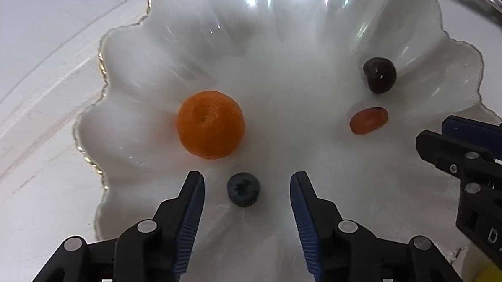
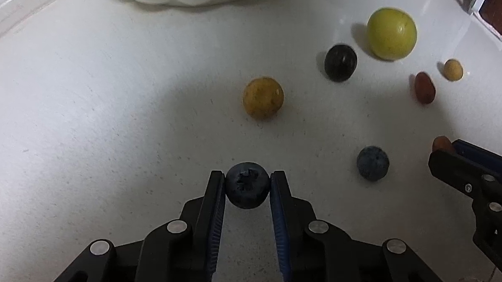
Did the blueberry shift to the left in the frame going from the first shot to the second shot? no
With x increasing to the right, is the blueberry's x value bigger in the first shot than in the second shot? no
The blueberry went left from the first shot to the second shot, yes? no
